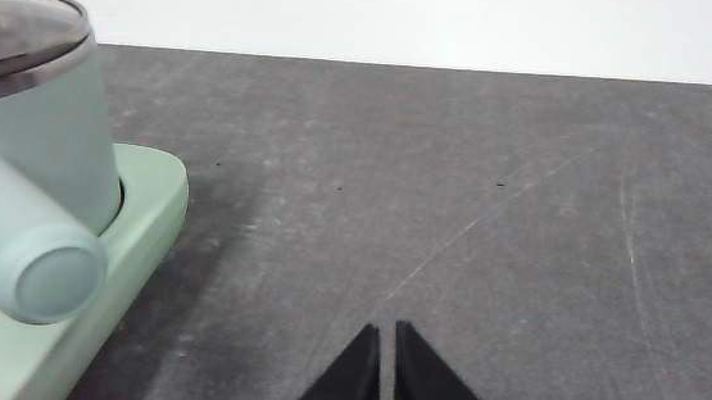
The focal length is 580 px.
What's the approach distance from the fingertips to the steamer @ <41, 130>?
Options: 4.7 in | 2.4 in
4.7 in
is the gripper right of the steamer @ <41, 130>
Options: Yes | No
Yes
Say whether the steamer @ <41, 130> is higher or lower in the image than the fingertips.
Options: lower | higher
higher
